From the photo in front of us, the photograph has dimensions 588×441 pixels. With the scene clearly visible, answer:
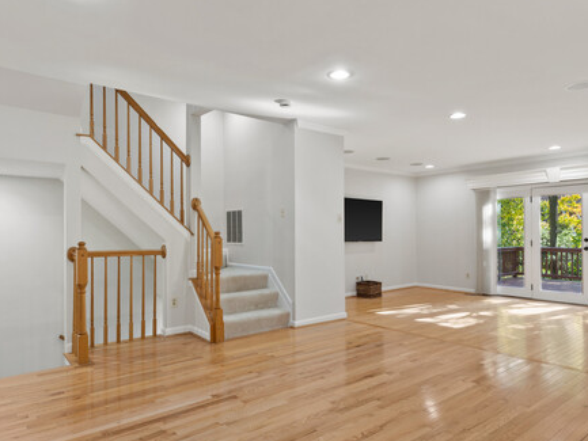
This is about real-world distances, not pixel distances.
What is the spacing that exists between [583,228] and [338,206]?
4.19m

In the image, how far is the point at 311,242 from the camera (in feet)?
17.2

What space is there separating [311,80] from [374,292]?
482 centimetres

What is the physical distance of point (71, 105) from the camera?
4.13m

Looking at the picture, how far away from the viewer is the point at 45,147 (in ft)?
13.7

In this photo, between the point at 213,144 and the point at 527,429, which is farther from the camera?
the point at 213,144

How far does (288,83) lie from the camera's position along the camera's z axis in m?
3.80

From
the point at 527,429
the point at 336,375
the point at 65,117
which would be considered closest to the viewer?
the point at 527,429

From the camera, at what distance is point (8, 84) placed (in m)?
3.63

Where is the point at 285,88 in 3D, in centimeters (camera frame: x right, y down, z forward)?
(-7, -124, 395)

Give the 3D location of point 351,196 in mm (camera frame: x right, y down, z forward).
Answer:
(1109, -464, 8020)

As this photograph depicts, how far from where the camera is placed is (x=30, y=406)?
278 centimetres

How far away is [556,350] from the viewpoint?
407 centimetres

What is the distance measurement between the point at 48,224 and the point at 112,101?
7.32 ft

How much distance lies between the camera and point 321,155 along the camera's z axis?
5378mm

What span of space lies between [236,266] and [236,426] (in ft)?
12.3

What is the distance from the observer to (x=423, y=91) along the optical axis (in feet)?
13.1

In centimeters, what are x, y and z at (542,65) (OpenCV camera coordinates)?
(200, -124, 336)

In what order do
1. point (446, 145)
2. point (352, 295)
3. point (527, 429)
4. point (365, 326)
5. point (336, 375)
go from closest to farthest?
point (527, 429) < point (336, 375) < point (365, 326) < point (446, 145) < point (352, 295)

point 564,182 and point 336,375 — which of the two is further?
point 564,182

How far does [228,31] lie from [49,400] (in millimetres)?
2843

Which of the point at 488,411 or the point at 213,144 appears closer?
the point at 488,411

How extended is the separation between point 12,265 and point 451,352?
5177 millimetres
